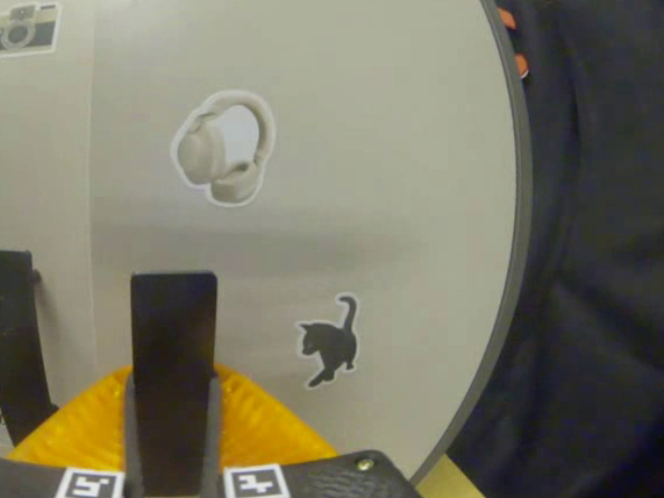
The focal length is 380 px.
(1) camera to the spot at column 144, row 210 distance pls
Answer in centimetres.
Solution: ~15.1 centimetres
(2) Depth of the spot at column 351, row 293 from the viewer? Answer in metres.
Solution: ~0.198 metres
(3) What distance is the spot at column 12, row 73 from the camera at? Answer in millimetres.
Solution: ~112 millimetres
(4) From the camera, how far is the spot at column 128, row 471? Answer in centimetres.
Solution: ~6.8 centimetres
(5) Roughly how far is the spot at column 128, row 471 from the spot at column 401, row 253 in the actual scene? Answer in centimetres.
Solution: ~17.1 centimetres
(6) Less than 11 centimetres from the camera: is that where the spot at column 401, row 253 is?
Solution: No
